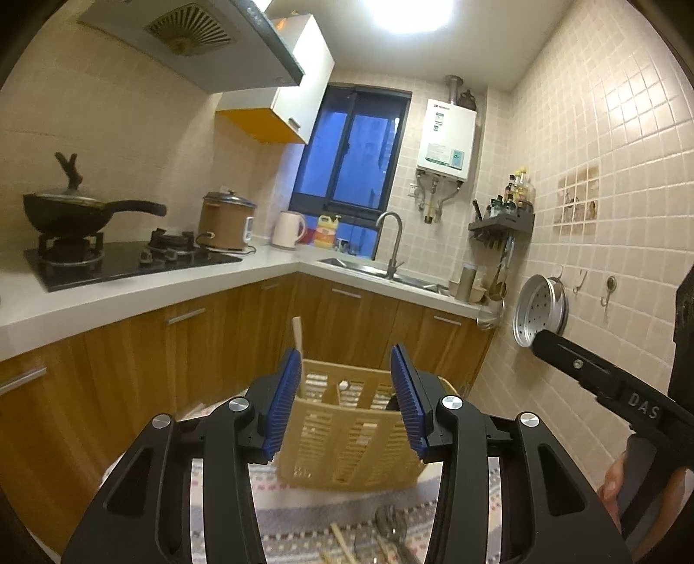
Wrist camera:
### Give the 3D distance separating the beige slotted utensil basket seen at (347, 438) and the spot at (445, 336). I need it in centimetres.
109.8 centimetres

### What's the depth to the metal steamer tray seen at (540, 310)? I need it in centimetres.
79.0 centimetres

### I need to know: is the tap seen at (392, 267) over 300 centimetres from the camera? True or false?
False

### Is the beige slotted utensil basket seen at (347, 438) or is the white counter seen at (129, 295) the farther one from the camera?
The white counter

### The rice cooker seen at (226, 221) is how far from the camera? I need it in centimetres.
105.7 centimetres

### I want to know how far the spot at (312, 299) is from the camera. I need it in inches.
51.3 inches

